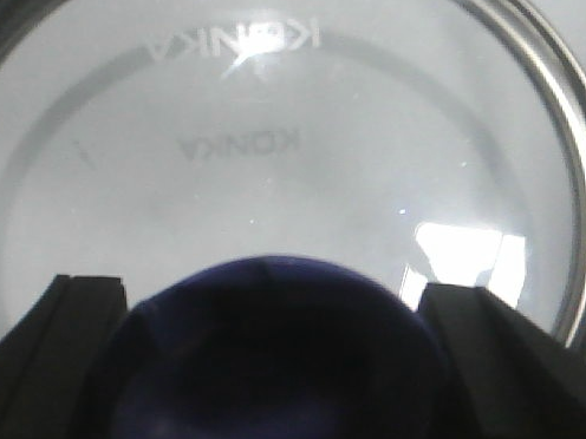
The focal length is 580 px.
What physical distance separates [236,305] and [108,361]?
2.1 cm

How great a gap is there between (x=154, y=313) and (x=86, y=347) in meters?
0.01

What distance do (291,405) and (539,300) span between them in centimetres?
12.1

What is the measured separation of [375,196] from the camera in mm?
173

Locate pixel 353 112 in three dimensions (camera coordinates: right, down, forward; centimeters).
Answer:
(1.7, -3.1, 16.5)

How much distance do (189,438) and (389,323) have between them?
34 mm

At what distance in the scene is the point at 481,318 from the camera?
3.98 inches

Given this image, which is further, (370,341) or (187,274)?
(187,274)

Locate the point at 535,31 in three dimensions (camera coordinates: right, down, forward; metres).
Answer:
(0.058, -0.045, 0.140)

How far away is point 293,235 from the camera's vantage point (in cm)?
17.4

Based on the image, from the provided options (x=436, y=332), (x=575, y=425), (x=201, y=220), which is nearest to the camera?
(x=575, y=425)

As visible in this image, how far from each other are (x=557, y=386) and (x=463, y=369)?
0.01 metres

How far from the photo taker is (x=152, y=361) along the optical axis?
0.09 meters

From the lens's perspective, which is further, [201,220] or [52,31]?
[201,220]

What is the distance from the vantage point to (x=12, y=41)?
136 mm

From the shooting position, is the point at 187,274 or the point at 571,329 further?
the point at 187,274

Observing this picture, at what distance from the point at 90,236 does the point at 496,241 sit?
12.2cm

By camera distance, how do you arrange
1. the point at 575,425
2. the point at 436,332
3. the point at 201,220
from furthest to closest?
the point at 201,220 → the point at 436,332 → the point at 575,425

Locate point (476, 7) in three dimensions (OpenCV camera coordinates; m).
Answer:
(0.045, -0.052, 0.142)

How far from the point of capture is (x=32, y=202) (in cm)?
16.5

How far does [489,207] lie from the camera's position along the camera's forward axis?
176mm

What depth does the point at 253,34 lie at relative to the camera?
15.6 cm

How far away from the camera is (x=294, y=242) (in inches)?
6.89
